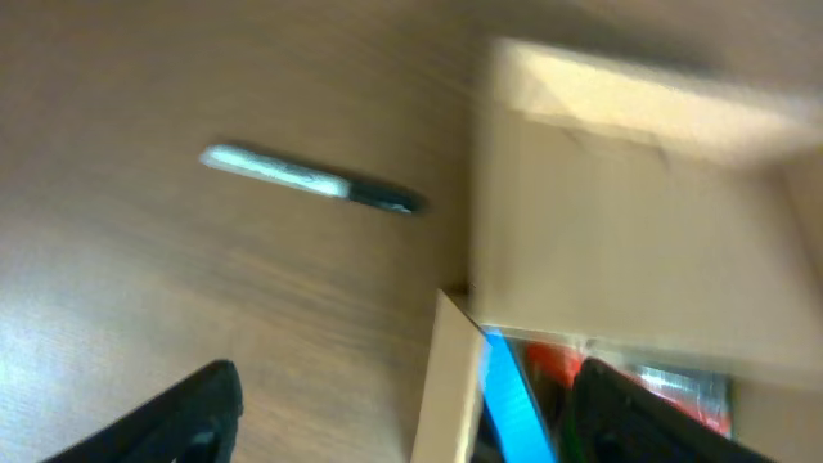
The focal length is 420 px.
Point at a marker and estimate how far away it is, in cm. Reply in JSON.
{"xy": [229, 158], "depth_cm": 26.4}
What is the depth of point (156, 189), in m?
0.266
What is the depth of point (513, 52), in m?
0.214
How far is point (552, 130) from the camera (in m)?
0.242
